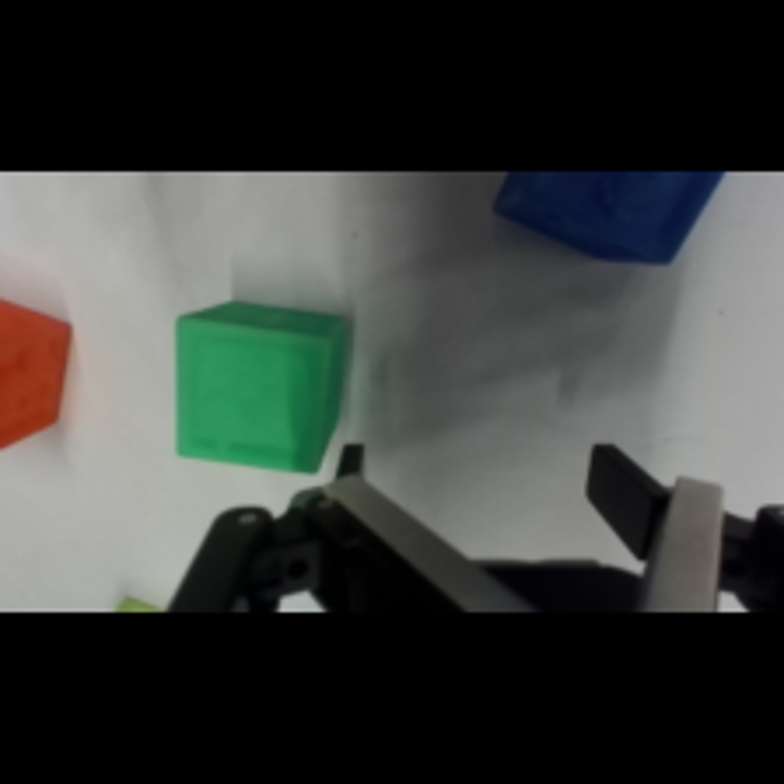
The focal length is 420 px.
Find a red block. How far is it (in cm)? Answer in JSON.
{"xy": [29, 369], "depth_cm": 18.1}
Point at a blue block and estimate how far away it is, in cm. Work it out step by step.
Position in the image: (610, 211)
Edge pixels: (509, 218), (694, 218)
Span in the image = 694 - 509 = 185 px
Actual span ≈ 6.3 cm
Depth = focal length · actual span / span in the image = 420 · 6.3 / 185 = 14.3 cm
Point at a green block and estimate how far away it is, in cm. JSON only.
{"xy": [260, 386], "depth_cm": 14.6}
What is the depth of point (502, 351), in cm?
19.4
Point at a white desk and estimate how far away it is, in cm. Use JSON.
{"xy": [456, 351], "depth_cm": 19.5}
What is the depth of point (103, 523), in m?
0.225
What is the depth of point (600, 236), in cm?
13.9
